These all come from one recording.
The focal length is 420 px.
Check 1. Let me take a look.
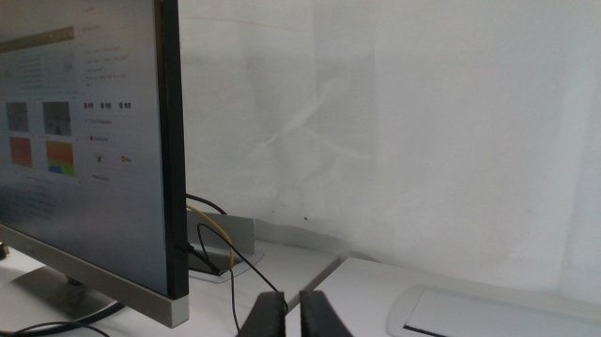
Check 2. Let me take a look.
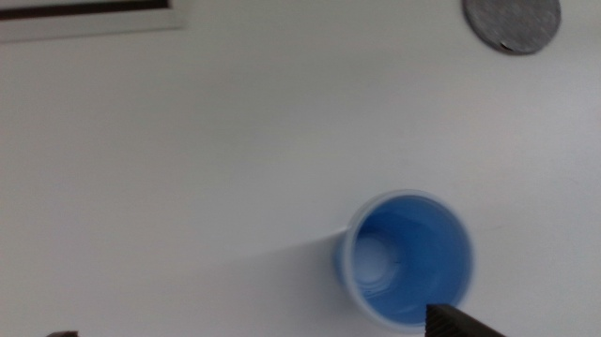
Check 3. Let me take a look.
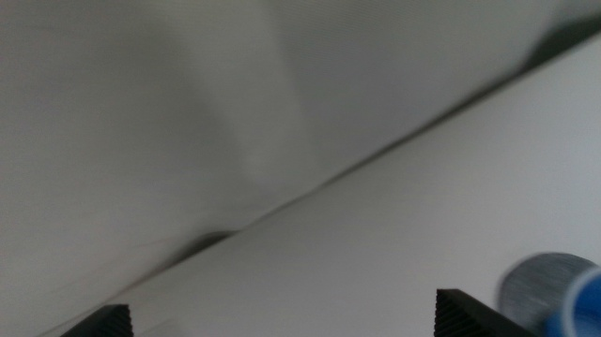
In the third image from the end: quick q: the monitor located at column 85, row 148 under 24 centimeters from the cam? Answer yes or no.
no
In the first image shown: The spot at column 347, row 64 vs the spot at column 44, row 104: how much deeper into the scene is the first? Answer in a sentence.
The spot at column 347, row 64 sits deeper in the scene than the spot at column 44, row 104, by 10.4 centimeters.
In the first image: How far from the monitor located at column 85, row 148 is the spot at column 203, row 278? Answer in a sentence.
The spot at column 203, row 278 and the monitor located at column 85, row 148 sit about 23.9 centimeters from each other.
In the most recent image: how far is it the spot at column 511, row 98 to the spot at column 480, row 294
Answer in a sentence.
The vector from the spot at column 511, row 98 to the spot at column 480, row 294 has a length of 16.2 centimeters.
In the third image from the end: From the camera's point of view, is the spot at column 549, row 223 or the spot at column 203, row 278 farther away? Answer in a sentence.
Depth comparison of the spot at column 203, row 278 and the spot at column 549, row 223: the farther is the spot at column 203, row 278.
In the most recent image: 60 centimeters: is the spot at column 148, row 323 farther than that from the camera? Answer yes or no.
no
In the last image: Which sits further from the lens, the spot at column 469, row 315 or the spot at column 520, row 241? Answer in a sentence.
Looking at the spot at column 520, row 241 and the spot at column 469, row 315, the one further back is the spot at column 520, row 241.
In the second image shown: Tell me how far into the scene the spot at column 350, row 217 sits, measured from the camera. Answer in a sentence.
The estimated depth of the spot at column 350, row 217 from the camera is 28.6 centimeters.
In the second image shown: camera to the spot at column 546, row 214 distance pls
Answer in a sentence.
From where the picture was taken, the spot at column 546, row 214 is about 30.7 centimeters away.
